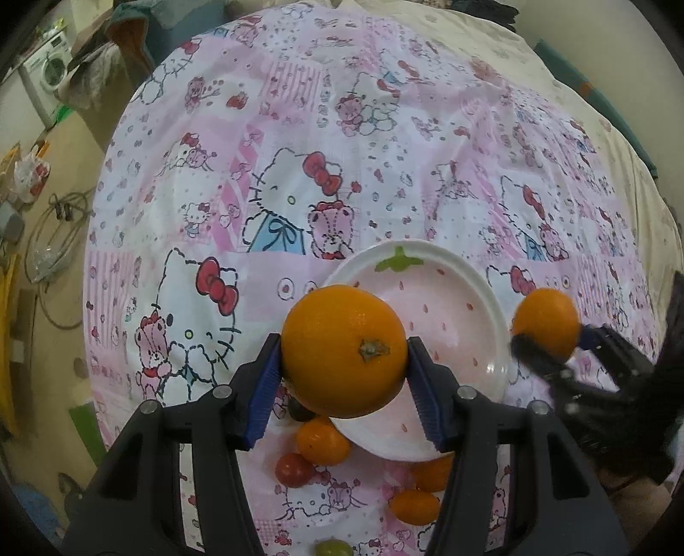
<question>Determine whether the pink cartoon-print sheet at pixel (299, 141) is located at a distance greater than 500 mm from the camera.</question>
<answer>No.</answer>
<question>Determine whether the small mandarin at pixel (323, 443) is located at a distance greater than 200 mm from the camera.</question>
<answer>No.</answer>
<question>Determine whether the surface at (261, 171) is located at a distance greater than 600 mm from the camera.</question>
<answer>No.</answer>
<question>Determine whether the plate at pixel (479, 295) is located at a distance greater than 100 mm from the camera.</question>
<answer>Yes.</answer>
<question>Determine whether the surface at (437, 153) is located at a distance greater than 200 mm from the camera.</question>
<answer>Yes.</answer>
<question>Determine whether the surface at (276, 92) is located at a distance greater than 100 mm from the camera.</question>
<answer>Yes.</answer>
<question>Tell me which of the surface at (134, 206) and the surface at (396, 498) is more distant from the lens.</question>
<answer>The surface at (134, 206).</answer>
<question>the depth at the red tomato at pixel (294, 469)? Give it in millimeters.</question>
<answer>153 mm.</answer>
